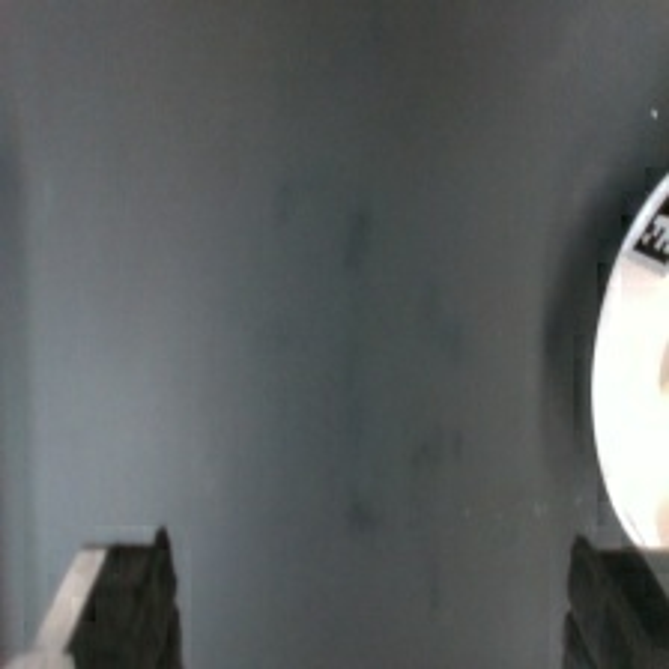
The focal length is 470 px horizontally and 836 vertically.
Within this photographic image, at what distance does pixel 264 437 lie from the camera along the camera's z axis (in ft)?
0.623

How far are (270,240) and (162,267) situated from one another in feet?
0.139

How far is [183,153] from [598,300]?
160 millimetres

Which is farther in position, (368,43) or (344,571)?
(344,571)

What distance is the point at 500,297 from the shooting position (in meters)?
0.180

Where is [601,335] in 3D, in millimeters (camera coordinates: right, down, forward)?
(99, 1, 179)

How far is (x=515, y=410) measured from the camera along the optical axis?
0.608 feet

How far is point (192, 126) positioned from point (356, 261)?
0.222 feet

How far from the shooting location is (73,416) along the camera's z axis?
7.55 inches

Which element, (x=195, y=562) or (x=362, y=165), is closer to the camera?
(x=362, y=165)

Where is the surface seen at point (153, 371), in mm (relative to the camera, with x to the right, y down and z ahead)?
(-74, 10, 188)

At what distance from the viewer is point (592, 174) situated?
6.83 inches

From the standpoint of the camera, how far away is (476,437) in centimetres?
18.7

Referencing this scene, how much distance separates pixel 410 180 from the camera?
17.6cm

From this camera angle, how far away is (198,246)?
0.182 meters

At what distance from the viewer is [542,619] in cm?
19.6

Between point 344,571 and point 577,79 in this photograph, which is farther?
point 344,571

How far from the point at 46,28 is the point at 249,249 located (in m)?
0.086

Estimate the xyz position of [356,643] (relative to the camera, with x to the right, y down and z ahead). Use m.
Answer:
(0.007, 0.075, 0.200)

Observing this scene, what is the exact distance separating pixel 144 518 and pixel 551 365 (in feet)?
0.547

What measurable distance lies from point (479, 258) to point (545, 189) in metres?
0.027
